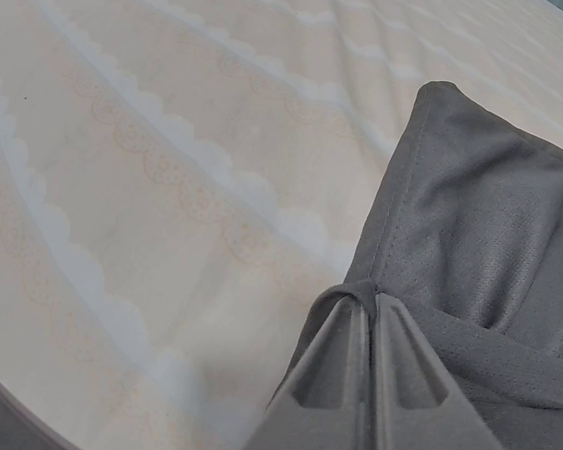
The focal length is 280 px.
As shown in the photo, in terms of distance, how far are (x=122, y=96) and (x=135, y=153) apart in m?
0.047

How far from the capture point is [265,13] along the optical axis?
0.648 ft

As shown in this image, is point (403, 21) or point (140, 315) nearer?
point (140, 315)

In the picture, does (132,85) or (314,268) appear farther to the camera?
(132,85)

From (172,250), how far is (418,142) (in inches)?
5.17

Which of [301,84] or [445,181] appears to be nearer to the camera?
[445,181]

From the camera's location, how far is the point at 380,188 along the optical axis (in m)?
0.131

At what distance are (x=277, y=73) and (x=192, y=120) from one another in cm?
6.4

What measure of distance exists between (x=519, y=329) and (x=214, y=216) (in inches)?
5.94

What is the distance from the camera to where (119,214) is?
12.6cm

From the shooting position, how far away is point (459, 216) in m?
0.122

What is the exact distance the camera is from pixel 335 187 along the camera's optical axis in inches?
5.27

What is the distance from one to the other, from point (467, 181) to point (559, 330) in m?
0.098

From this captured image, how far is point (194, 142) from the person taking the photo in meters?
0.143

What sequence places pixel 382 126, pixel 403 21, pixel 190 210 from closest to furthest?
pixel 190 210
pixel 382 126
pixel 403 21

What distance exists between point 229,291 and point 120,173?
7.8 cm

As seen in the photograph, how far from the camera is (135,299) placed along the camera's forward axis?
0.370ft

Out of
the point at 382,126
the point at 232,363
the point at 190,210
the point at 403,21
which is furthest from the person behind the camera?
the point at 403,21

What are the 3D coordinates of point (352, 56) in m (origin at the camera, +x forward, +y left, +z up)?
(0.177, -0.047, 0.125)

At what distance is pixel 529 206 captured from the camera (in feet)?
0.391

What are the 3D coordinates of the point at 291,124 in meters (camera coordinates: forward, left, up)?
(0.149, -0.004, 0.055)

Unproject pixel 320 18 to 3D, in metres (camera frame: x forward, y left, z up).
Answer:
(0.195, -0.023, 0.175)

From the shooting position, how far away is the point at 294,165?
139 millimetres
